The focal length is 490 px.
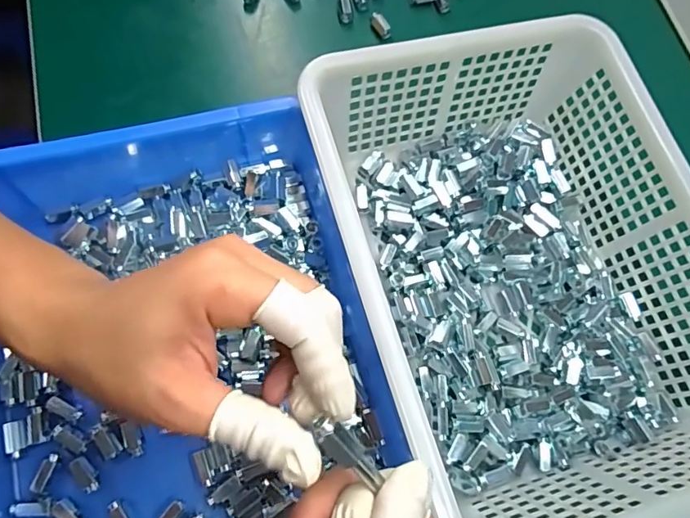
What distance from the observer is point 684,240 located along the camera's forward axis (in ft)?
1.059

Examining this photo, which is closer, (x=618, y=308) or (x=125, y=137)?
(x=125, y=137)

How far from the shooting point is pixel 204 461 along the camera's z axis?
0.981 feet

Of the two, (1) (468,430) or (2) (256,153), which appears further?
(2) (256,153)

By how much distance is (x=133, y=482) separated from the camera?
0.961ft

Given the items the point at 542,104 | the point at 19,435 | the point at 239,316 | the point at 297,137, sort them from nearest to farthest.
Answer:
the point at 239,316 < the point at 19,435 < the point at 297,137 < the point at 542,104

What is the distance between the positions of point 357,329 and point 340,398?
5.83 inches

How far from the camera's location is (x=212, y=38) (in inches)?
16.66

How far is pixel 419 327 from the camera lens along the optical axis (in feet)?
1.132

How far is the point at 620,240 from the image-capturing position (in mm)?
363

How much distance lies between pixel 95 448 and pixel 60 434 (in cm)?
2.2

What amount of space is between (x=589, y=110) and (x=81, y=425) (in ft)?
1.353

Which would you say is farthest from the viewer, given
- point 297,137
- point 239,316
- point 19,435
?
point 297,137

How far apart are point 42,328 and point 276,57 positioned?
0.309 meters

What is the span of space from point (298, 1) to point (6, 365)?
36.5cm

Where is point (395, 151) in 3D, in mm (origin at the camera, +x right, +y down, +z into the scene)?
(40, -85, 399)

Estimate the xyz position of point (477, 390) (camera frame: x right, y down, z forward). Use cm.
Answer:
(9.2, 9.2, 33.8)

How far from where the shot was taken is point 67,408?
11.83 inches

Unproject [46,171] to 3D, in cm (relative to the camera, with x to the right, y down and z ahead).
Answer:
(-18.5, -5.4, 30.9)

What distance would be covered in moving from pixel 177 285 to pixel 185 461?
17.1cm

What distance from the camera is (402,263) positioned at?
1.151ft

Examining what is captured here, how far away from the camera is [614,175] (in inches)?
14.22

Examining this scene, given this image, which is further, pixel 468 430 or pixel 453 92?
pixel 453 92
